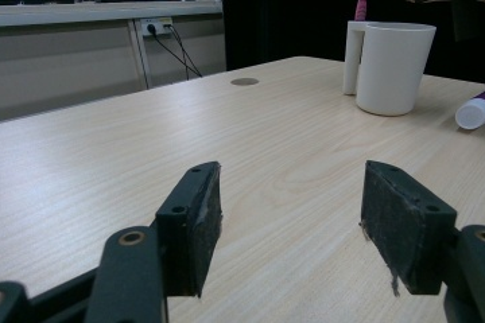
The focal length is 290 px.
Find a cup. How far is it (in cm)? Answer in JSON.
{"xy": [390, 46], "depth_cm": 30.8}
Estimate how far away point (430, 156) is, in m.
0.267
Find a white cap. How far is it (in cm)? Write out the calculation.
Location: (474, 112)
Endpoints: (464, 104), (483, 123)
Size in pixels = sqrt((483 - 464)^2 + (123 - 104)^2) = 27 px
Actual size: about 2.6 cm
Distance = focal length * actual size / size in pixels = 290 * 2.6 / 27 = 27.9 cm
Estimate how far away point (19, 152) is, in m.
0.279
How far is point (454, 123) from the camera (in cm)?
33.6
